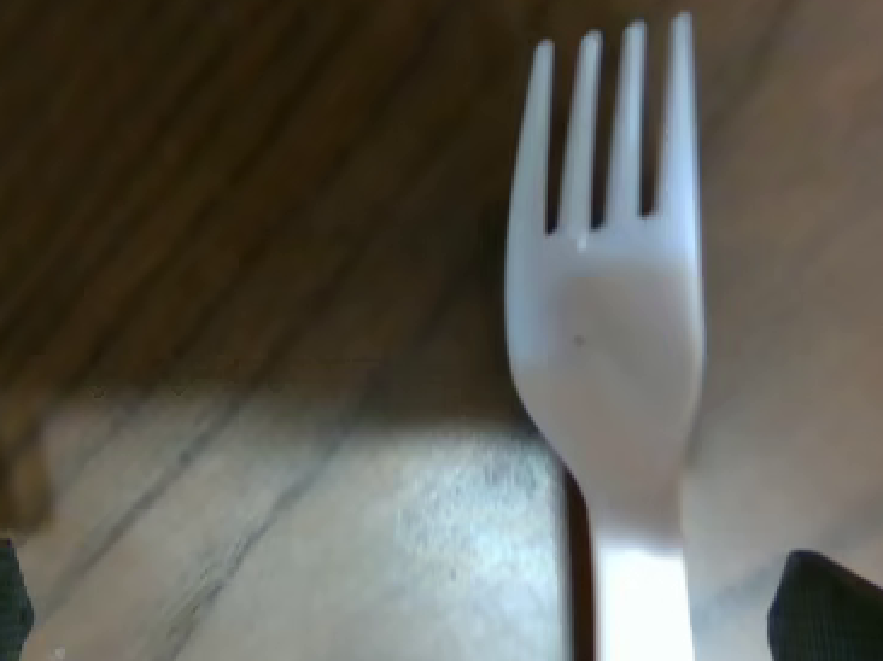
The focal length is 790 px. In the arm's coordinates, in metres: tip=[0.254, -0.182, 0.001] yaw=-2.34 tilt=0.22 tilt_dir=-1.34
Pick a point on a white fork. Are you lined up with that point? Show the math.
White fork: at (604, 285)
Going straight down, the gripper lands at: (371, 542)
Gap right in the image ≈ 0.029 m
Gap up in the image ≈ 0.038 m
Image right, in the arm's axes = (cos(yaw), sin(yaw)) = (cos(-2.34), sin(-2.34)) = (-0.696, -0.718)
Image up, in the arm's axes = (-sin(yaw), cos(yaw)) = (0.718, -0.696)
Move = gap right × image right + gap up × image up = 0.029 × (-0.696, -0.718) + 0.038 × (0.718, -0.696) = (0.007, -0.047) m
New position = tip + move = (0.254, -0.182) + (0.007, -0.047) = (0.261, -0.229) m
Distance to move = √(0.007² + (-0.047)²) = 0.048 m
Lined up (within 0.02 m)? 0.048 ≥ 0.02, so no
